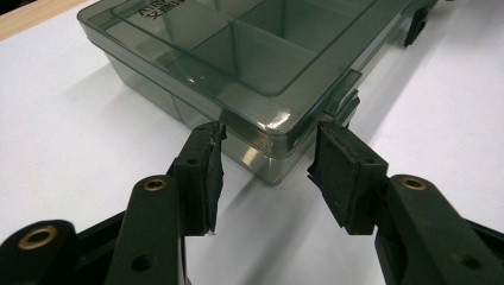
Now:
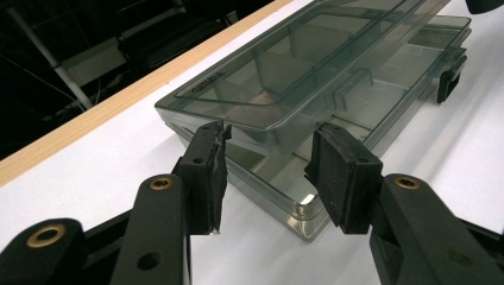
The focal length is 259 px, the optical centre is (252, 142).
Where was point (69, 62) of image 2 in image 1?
out of view
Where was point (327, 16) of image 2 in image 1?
out of view
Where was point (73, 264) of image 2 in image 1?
on the gripper
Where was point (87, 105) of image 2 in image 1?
out of view
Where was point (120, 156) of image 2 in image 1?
[30, 88]
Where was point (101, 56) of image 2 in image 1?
out of view
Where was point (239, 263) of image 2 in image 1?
hidden
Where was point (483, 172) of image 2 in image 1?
[442, 116]
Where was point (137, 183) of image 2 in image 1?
[57, 122]
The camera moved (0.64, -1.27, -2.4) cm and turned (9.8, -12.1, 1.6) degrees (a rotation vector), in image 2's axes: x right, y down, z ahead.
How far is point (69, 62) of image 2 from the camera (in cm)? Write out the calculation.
Same point in image 1: out of view, so can't triangulate
Depth ≈ 136.1 cm
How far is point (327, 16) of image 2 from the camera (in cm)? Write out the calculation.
Same point in image 1: out of view, so can't triangulate
Depth ≈ 24.4 cm
